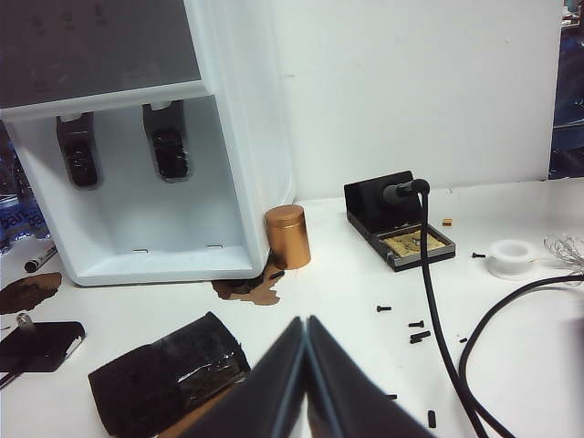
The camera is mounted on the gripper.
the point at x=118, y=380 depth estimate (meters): 0.300
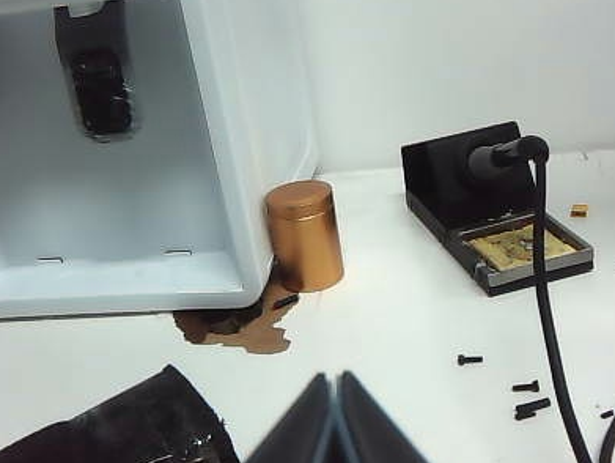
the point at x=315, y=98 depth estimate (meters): 0.707
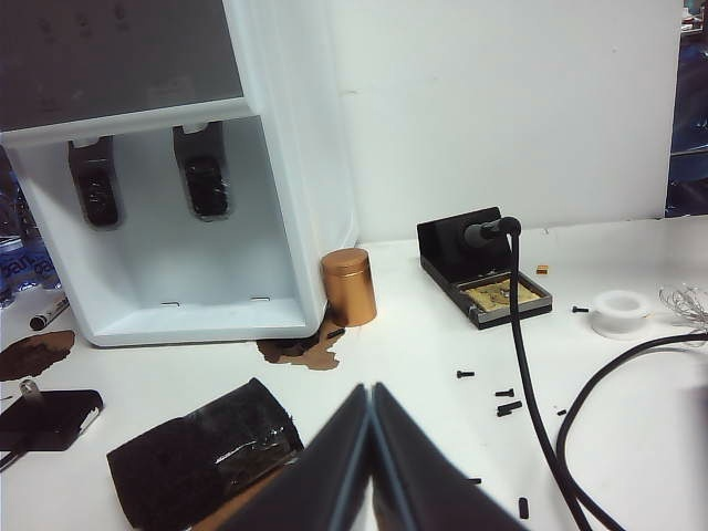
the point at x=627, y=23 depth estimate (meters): 0.570
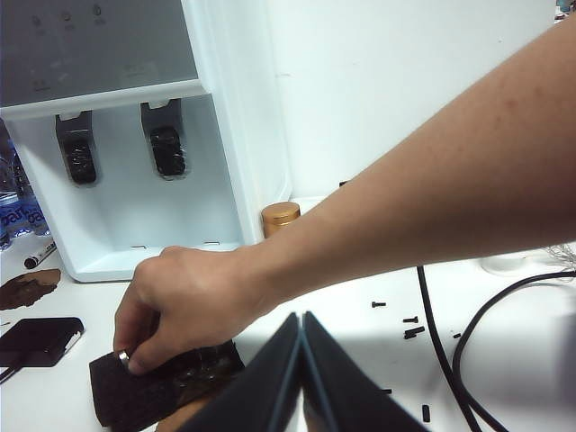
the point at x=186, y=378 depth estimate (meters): 0.294
